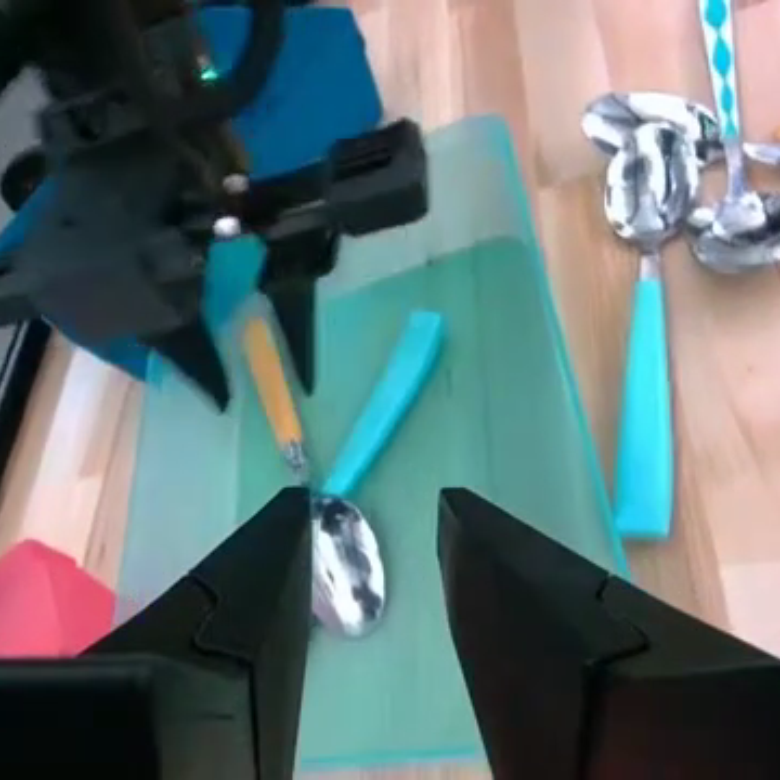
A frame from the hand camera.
<question>Which way to the orange spoon near (267, 391) from the tool tip, left or right?</question>
<answer>Left</answer>
<question>Robot, is the teal spoon near (382, 395) under 50 centimetres from your finger tips? Return a boolean.</question>
<answer>True</answer>
<question>What distance is the orange spoon near (267, 391) from the camera at?</question>
<answer>36.9 centimetres</answer>
